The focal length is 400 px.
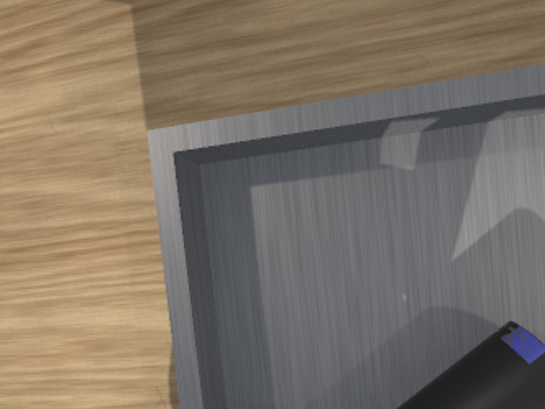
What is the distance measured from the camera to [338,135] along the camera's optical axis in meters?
0.103

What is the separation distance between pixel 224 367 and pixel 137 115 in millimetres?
81

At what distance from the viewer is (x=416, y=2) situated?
0.375ft

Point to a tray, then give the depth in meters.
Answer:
(460, 243), 0.103 meters

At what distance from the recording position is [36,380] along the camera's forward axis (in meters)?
0.128

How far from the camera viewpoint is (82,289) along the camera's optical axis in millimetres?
128

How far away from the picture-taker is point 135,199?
12.6 centimetres

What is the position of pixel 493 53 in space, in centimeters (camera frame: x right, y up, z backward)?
(5.8, 3.8, -10.9)

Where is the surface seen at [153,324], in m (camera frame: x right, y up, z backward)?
(-0.037, -0.039, -0.122)

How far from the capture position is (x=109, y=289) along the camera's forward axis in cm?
12.6

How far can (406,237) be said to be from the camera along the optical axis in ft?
0.347

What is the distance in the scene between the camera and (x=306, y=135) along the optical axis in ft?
0.329
